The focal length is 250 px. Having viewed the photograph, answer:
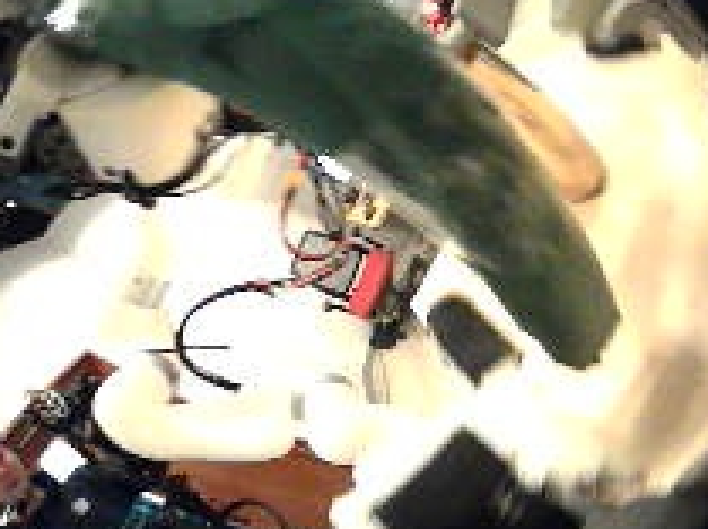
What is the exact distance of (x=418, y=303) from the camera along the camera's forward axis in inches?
26.15

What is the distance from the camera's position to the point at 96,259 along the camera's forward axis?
1438mm

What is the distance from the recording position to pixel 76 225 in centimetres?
144.1

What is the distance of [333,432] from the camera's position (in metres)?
0.261

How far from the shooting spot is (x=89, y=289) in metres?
1.311

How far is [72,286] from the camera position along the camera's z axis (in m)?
1.243

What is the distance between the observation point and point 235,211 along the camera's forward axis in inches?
80.92
